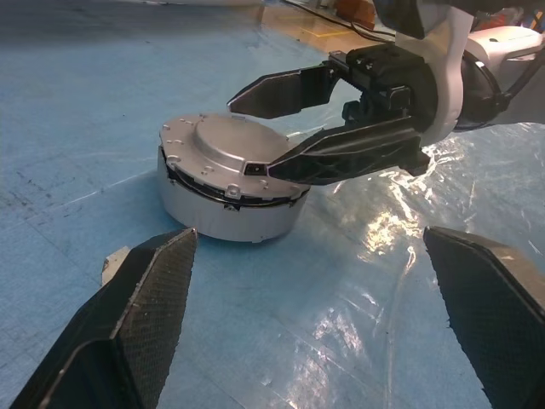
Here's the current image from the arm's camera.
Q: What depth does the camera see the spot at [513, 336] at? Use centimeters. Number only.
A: 7
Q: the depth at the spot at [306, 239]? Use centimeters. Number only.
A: 21
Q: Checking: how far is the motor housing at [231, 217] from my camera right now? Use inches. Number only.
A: 7
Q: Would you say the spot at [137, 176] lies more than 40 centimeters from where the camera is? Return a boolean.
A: False
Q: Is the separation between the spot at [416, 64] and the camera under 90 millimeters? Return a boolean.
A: False
